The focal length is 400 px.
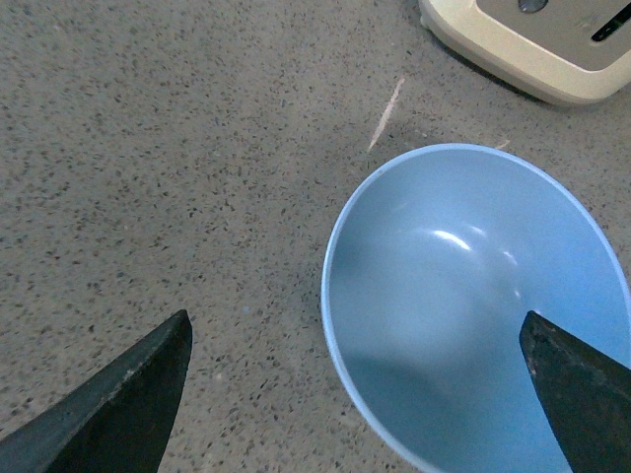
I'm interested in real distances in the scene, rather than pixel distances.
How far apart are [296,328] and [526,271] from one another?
0.120 m

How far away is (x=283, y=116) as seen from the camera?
22.2 cm

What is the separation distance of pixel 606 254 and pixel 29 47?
0.296 m

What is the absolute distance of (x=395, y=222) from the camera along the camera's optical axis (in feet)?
0.636

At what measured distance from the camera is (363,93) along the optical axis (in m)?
0.240

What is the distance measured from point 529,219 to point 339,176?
9.8 cm

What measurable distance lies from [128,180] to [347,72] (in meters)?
0.143

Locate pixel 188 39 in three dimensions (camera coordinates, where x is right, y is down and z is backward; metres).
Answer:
(-0.073, -0.117, -0.226)

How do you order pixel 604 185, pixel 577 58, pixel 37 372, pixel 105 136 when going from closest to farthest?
pixel 37 372 → pixel 105 136 → pixel 577 58 → pixel 604 185

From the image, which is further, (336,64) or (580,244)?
(336,64)

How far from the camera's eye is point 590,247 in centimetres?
17.1

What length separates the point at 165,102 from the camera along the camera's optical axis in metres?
0.210

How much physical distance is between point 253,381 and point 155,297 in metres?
0.059

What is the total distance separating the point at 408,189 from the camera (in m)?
0.179

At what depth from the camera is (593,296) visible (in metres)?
0.172

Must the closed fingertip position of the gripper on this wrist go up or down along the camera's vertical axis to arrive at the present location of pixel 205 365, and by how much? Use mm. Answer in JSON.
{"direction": "down", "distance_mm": 33}

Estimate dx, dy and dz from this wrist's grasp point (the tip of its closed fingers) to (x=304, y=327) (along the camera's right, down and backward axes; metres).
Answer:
(-0.014, 0.019, -0.086)

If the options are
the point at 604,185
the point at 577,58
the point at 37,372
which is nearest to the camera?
the point at 37,372

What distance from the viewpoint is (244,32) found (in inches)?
9.28

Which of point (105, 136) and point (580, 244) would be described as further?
point (105, 136)

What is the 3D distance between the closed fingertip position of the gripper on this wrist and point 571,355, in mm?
49

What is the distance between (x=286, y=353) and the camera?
182 millimetres

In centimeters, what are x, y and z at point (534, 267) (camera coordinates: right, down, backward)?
(11.0, 1.3, -19.6)

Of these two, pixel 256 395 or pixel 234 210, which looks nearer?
pixel 256 395

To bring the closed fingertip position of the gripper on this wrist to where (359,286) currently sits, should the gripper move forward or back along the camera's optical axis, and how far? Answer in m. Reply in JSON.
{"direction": "forward", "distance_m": 0.090}

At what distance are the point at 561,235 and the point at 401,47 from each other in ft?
0.519

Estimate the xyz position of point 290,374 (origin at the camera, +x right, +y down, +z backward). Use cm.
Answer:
(-1.1, 6.1, -17.9)
